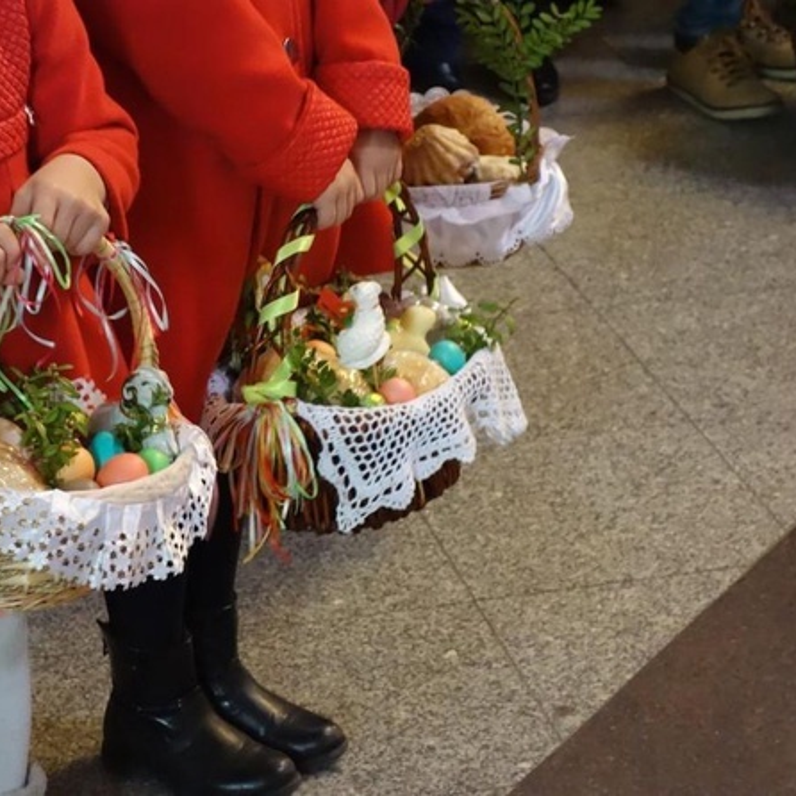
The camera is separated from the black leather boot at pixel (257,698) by 2.31 meters.
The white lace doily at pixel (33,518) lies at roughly 1.81 meters from the camera.
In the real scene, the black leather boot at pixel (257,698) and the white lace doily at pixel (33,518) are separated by 0.57 meters, point to point.
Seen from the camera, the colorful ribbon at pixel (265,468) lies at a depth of 2.05 meters.
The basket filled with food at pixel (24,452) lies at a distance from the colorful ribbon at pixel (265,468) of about 0.26 meters.
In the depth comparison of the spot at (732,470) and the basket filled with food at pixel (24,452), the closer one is the basket filled with food at pixel (24,452).
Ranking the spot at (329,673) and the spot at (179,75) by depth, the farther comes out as the spot at (329,673).
